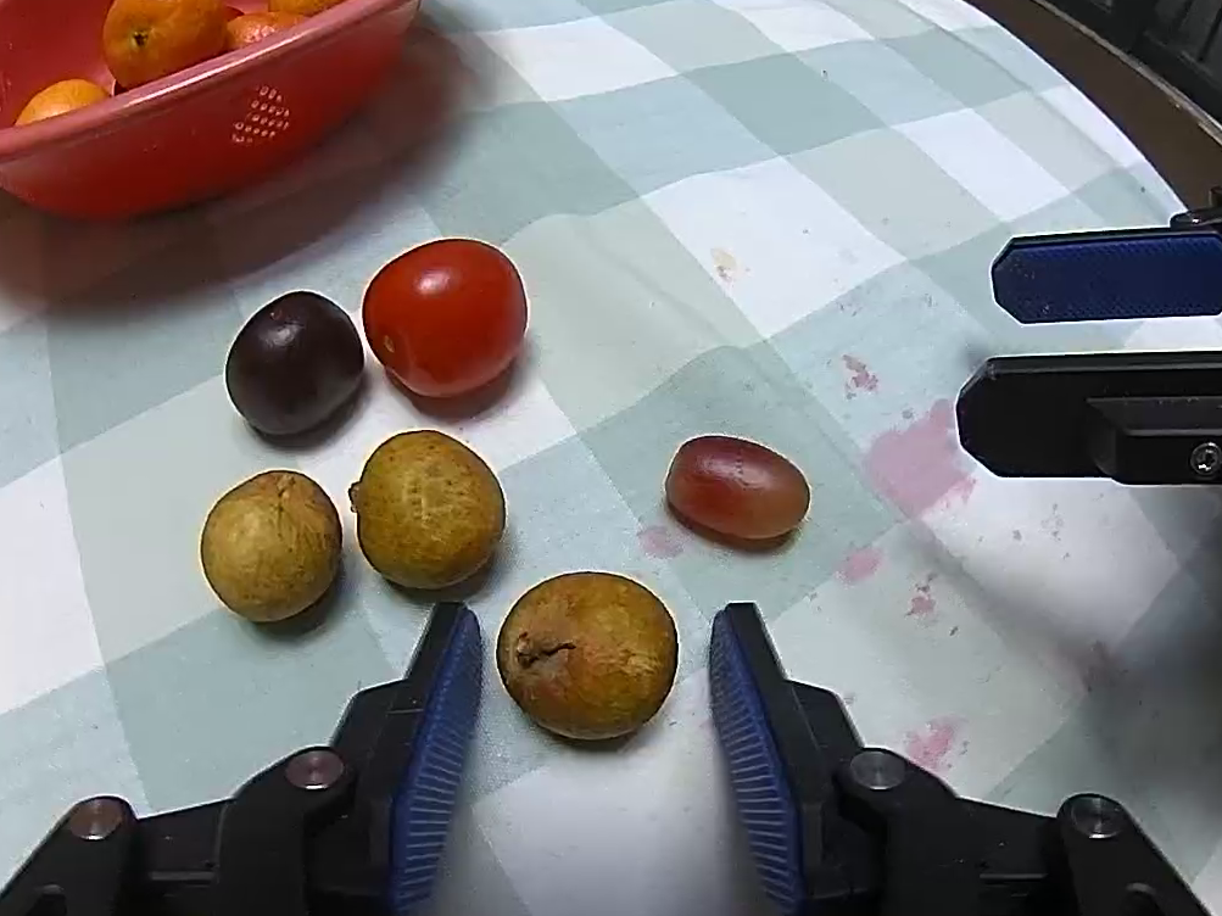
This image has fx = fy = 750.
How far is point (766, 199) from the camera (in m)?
0.200
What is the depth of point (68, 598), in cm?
12.4
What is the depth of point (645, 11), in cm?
26.4
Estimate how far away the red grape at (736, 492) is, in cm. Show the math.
True span ≈ 2.7 cm
Edges: (668, 469), (805, 515)
Apparent span = √((805 − 668)² + (515 − 469)²) = 145 px
Depth = focal length × true span / apparent span = 750 × 2.7 / 145 = 14.0 cm
